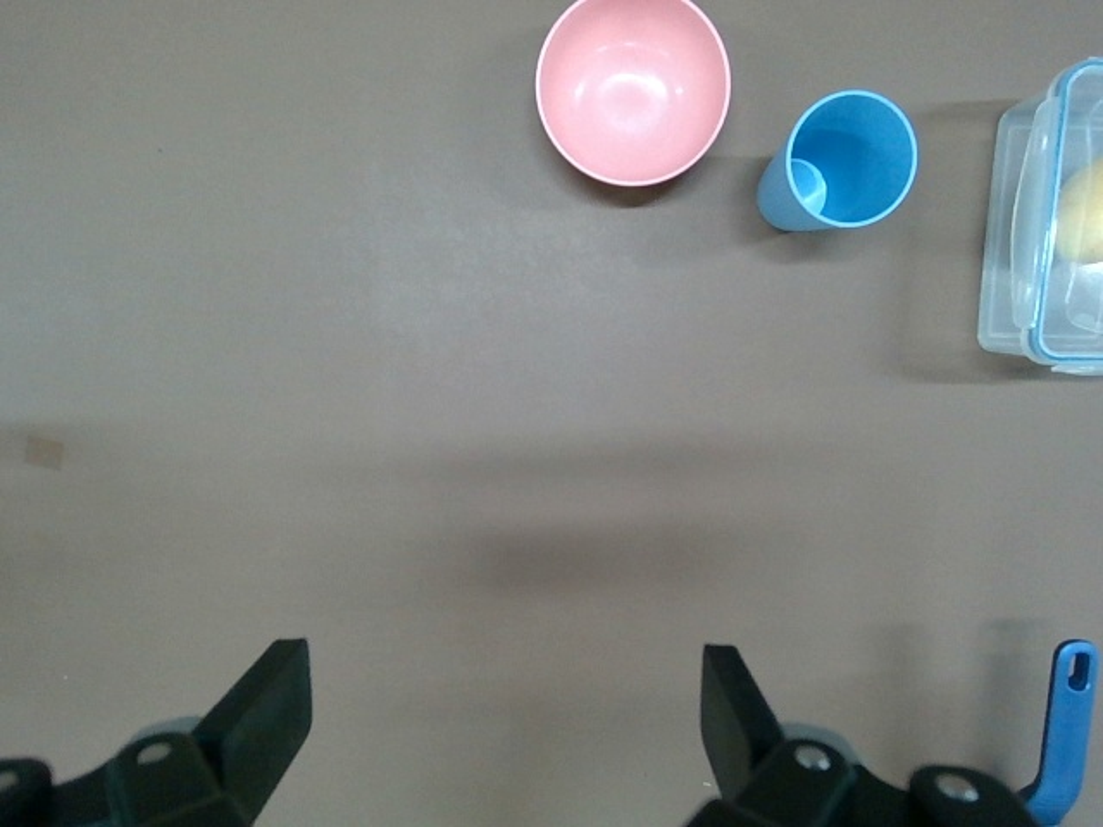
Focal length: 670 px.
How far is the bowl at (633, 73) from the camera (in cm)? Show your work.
True size ≈ 13.5 cm
Opposite edges: (536, 93), (729, 93)
Size in the image = 729 − 536 = 193 px
Depth = focal length × true size / size in the image = 670 × 13.5 / 193 = 46.9 cm
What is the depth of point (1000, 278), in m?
0.505
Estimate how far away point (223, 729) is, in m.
0.114
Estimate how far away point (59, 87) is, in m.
0.508
